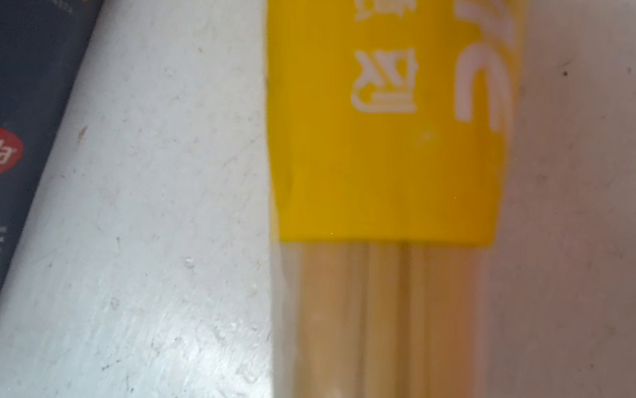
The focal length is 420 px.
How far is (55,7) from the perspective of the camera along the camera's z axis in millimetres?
143

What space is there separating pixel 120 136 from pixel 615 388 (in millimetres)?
185

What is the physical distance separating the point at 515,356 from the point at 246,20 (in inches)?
5.54

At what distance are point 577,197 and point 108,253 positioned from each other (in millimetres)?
163

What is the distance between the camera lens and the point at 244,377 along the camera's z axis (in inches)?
5.82

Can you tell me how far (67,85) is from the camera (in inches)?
6.40

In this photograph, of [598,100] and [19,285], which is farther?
[19,285]

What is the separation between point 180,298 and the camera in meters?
0.154

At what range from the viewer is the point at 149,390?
0.155m

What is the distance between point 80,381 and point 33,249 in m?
0.049

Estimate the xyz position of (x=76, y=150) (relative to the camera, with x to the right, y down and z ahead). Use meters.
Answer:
(-0.087, -0.017, 0.166)

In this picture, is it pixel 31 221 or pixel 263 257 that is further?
pixel 31 221

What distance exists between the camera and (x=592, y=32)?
12.5 centimetres

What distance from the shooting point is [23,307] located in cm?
16.8

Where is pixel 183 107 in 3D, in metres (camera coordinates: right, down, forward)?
(-0.047, -0.031, 0.156)

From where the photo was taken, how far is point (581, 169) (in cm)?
12.5

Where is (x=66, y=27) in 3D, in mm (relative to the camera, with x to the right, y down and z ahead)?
(-82, -53, 149)

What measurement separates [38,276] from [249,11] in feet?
0.391

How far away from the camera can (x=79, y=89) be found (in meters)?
0.166

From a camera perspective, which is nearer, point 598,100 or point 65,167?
point 598,100

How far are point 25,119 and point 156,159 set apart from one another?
4.0 centimetres
